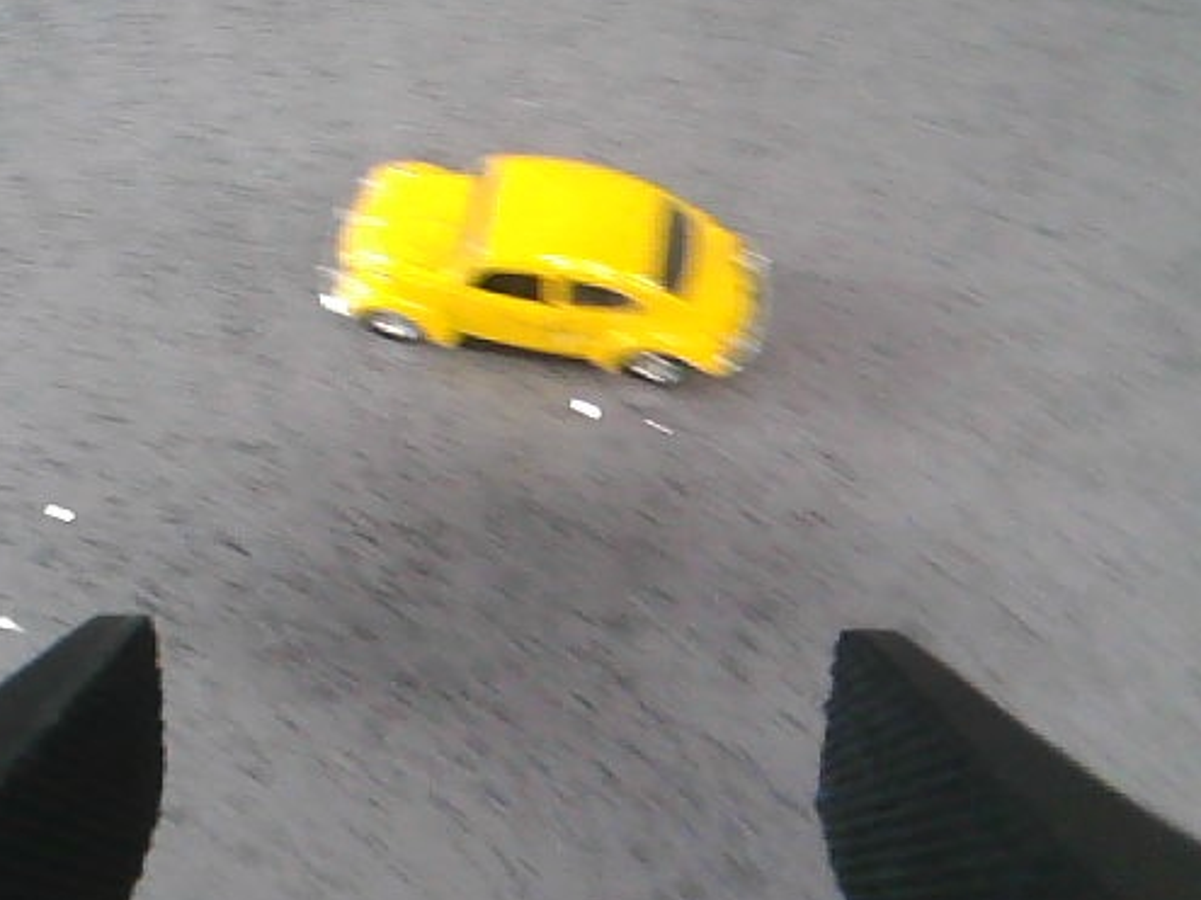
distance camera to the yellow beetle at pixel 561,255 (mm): 288
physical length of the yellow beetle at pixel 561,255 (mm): 116
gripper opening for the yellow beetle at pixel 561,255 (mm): 49
